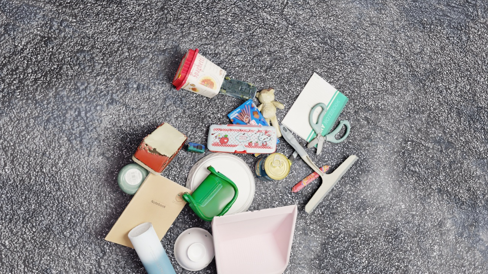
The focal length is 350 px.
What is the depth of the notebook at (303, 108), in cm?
113.1
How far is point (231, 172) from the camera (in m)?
0.990
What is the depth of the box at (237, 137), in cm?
101.3
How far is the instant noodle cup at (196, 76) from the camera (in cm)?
102.2
